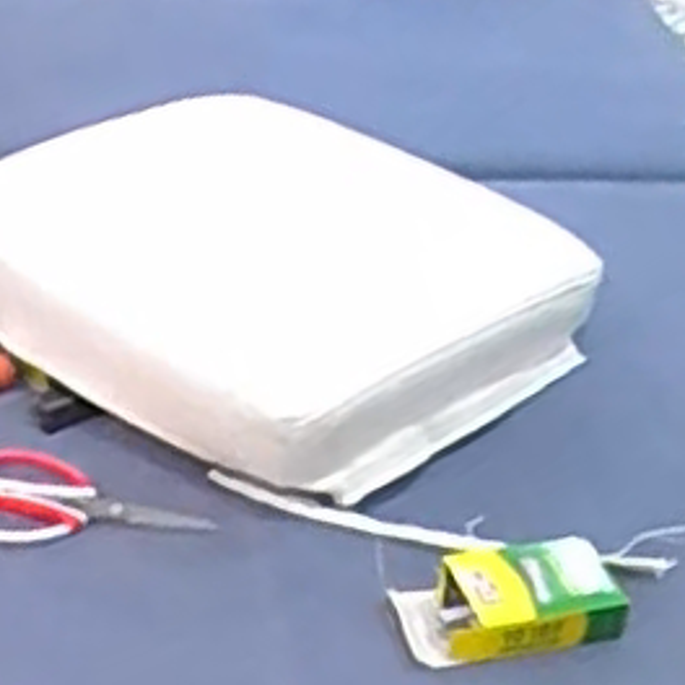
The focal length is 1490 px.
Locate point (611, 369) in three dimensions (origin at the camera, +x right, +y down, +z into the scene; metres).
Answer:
(0.244, 0.026, 1.384)

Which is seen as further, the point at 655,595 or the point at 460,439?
the point at 460,439

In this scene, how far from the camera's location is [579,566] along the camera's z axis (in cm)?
109.6

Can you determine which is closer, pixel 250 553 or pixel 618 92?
pixel 250 553

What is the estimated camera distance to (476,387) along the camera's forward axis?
1.241 metres

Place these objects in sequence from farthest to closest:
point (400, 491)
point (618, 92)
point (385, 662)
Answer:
point (618, 92), point (400, 491), point (385, 662)

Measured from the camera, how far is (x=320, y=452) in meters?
1.108

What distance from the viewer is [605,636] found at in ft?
3.430

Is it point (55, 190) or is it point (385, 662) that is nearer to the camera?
point (385, 662)

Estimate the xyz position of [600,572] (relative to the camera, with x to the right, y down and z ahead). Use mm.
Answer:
(189, 168, 1099)

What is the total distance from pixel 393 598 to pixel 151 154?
590 mm

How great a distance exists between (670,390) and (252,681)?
540 mm

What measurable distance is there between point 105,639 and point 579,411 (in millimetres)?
475

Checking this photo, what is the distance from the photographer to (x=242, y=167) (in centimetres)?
149.6

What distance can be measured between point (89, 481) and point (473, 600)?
30.8 cm

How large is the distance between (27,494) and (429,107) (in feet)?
3.568

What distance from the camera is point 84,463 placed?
1.171 meters

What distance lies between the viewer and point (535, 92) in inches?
78.98

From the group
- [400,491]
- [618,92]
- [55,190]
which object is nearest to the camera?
[400,491]

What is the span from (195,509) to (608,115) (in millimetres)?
997

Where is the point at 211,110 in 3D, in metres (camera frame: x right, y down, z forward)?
(-0.132, -0.232, 1.507)

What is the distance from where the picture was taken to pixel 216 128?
1494mm

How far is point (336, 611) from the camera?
3.464ft
